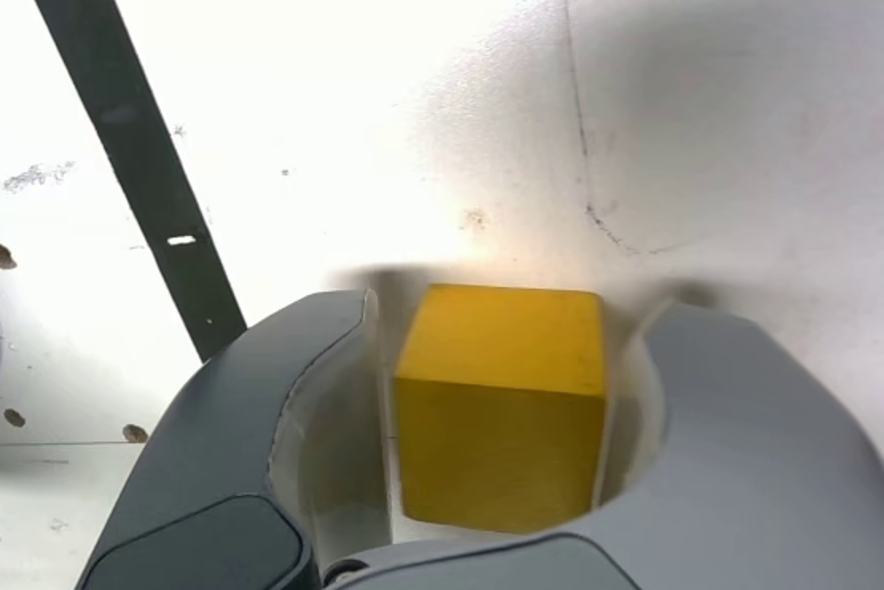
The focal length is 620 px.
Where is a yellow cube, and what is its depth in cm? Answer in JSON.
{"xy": [504, 409], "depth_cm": 11.6}
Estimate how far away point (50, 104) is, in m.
0.151
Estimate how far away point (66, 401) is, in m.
0.211
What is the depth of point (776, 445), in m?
0.070
